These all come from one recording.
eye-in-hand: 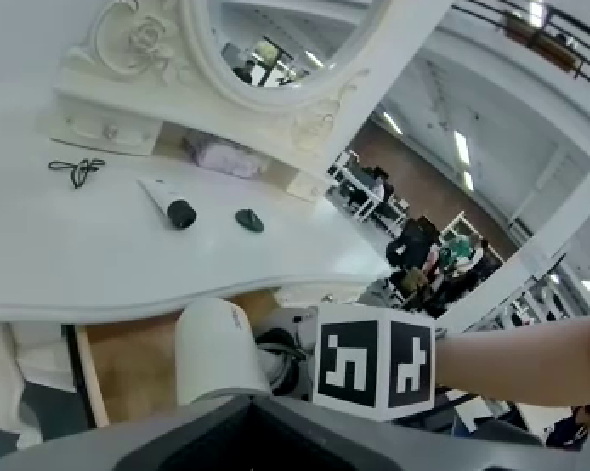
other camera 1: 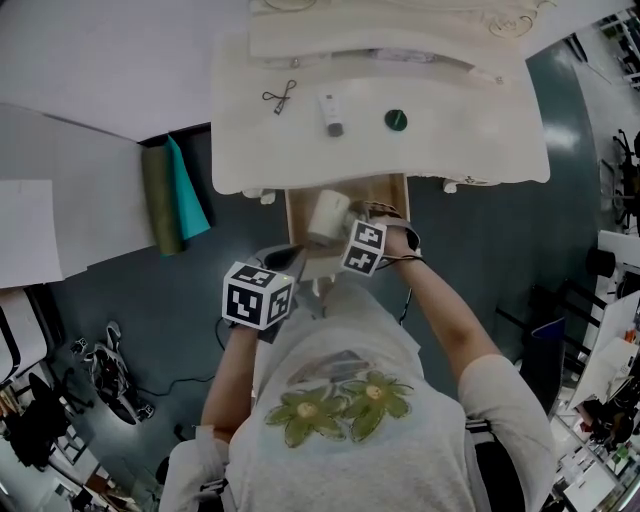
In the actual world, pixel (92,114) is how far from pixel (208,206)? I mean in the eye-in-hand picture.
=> About 23.1 centimeters
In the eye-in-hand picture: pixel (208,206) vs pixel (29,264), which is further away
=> Pixel (208,206)
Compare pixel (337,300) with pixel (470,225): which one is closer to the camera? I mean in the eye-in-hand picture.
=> Pixel (337,300)
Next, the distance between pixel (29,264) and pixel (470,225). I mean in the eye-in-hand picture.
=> About 537.6 centimeters
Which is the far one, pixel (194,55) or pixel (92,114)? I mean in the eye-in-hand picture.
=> Pixel (194,55)
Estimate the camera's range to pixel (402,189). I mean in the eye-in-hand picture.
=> About 481.8 centimeters
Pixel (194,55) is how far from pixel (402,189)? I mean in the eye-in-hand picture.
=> About 492.4 centimeters
